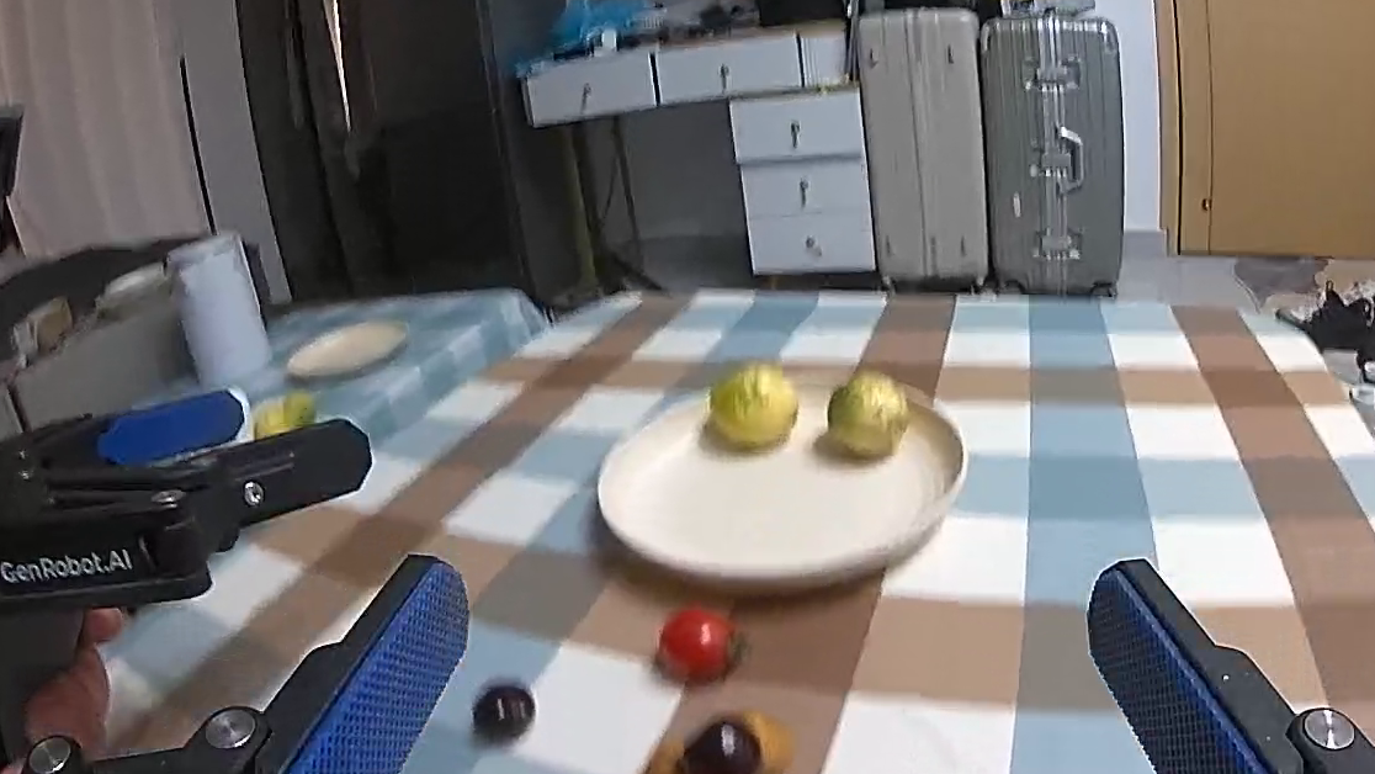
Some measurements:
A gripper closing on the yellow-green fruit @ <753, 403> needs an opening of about 5.2 cm.
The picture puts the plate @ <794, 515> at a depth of 38.9 cm.
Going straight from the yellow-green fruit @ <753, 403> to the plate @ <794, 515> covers 7.7 cm.
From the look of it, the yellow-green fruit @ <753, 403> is 43.7 cm from the camera.
